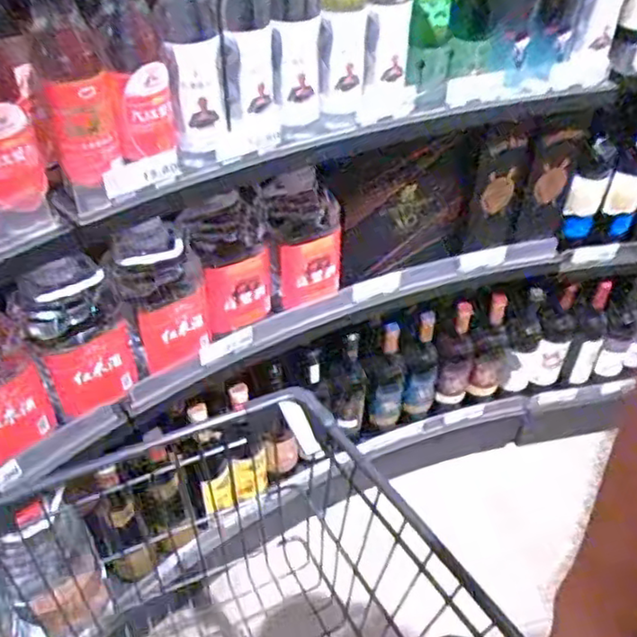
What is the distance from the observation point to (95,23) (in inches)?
25.86

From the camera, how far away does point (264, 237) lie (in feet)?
3.012

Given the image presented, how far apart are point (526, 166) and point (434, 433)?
1.837ft

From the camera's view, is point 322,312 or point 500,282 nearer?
point 322,312

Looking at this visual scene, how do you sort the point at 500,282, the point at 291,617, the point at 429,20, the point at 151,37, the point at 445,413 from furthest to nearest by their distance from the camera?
the point at 445,413
the point at 500,282
the point at 429,20
the point at 291,617
the point at 151,37

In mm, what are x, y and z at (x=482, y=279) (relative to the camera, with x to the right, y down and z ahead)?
(290, -69, 1156)

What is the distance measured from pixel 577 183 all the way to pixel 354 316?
433 mm

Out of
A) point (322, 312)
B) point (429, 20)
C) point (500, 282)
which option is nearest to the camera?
point (429, 20)

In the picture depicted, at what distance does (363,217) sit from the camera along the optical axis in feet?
3.252

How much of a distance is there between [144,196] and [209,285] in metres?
0.195

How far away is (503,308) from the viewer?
121.0 centimetres

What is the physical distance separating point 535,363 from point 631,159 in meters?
0.429

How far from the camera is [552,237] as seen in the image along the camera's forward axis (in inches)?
45.03

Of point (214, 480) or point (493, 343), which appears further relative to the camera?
point (493, 343)

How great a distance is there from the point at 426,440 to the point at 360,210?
0.560 meters

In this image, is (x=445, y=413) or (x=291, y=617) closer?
(x=291, y=617)

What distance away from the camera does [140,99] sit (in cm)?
68.4

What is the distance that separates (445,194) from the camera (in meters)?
1.027

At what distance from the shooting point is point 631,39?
3.079 ft

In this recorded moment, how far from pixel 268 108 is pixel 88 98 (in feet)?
0.724

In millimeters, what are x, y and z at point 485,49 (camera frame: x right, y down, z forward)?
(225, -361, 881)

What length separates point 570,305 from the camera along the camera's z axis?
1251 mm

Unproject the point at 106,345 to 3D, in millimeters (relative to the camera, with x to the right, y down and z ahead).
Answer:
(-274, 35, 846)
